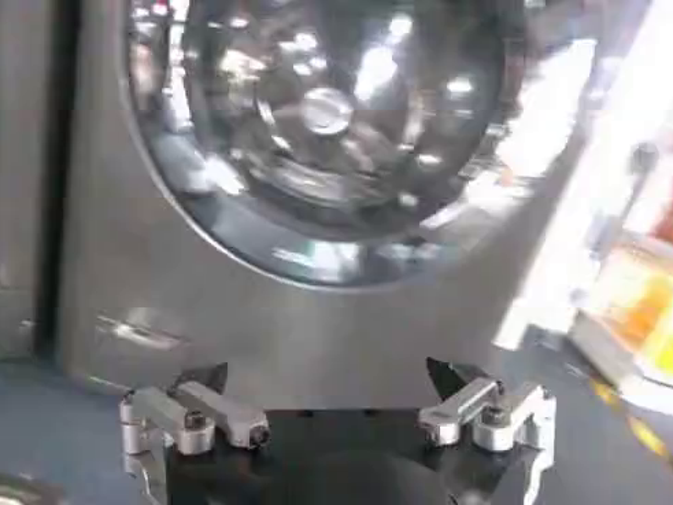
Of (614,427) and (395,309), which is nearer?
(395,309)

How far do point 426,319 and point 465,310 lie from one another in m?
0.059

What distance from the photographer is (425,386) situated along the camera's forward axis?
0.743 meters

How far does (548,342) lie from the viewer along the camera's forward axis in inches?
63.27

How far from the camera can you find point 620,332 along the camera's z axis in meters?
1.456

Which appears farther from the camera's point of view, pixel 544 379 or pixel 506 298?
pixel 544 379

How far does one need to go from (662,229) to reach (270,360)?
1.380m

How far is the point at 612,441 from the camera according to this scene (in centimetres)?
114.3

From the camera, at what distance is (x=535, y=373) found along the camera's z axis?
135.3 cm

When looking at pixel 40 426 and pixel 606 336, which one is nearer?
pixel 40 426

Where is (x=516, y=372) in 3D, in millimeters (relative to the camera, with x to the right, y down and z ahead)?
(511, 342, 1318)

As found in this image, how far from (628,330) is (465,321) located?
1017 millimetres

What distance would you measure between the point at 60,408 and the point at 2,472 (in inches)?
5.15

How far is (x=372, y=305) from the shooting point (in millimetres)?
680

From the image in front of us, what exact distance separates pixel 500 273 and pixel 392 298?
16.4 cm

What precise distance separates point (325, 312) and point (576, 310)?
1244mm

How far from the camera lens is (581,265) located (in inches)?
60.77

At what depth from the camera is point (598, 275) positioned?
155.6 centimetres

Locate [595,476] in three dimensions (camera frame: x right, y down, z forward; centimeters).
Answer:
(54.9, 47.5, 97.9)

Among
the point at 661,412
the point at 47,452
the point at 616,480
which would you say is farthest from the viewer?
the point at 661,412

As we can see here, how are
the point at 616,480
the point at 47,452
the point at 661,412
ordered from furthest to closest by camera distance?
the point at 661,412 > the point at 616,480 > the point at 47,452

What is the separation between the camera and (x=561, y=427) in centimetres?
111.1

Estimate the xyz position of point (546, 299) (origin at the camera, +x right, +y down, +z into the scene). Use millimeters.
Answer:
(712, 161, 1582)
